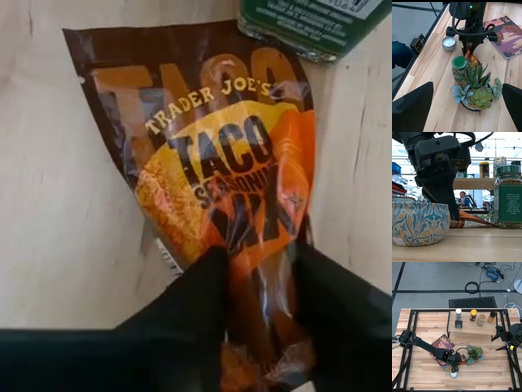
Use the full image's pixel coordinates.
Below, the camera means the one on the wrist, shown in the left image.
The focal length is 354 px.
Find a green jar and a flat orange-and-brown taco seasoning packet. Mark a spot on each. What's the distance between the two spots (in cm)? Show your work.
Green jar: pixel (316, 20), depth ≈ 10.3 cm
Flat orange-and-brown taco seasoning packet: pixel (220, 163), depth ≈ 10.4 cm
Difference in the image plane ≈ 5.1 cm
Depth difference = 10.4 − 10.3 = 0.1 cm
Straight-line distance = √(difference in the image plane² + depth difference²) = √(5.1² + 0.1²) = 5.1 cm
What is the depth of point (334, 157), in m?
0.124
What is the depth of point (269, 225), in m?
0.093
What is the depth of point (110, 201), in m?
0.110
